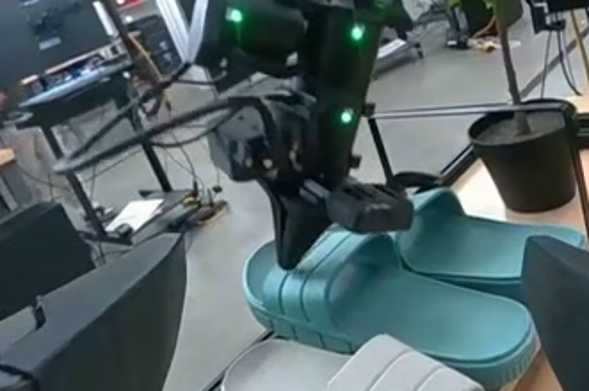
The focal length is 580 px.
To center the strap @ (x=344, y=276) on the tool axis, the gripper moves 21 millimeters to the right and 193 millimeters down.
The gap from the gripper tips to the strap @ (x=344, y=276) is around 366 millimeters.
